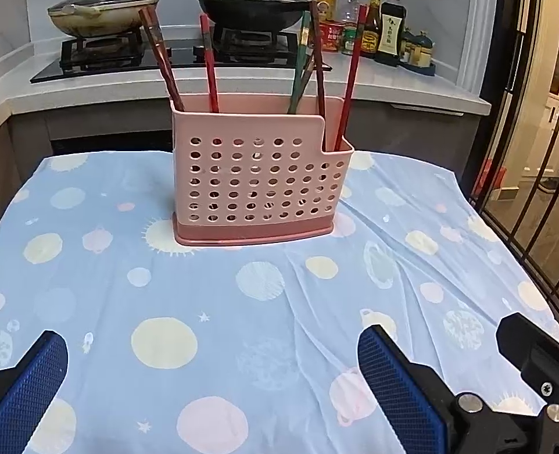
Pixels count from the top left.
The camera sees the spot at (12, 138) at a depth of 62cm.
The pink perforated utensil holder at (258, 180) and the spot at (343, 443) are 25cm apart.
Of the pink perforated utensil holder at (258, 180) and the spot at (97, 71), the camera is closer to the pink perforated utensil holder at (258, 180).
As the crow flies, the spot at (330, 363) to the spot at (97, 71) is 78cm.
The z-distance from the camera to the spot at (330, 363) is 28cm.
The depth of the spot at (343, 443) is 23cm.
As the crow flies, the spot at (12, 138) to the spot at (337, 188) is 71cm.
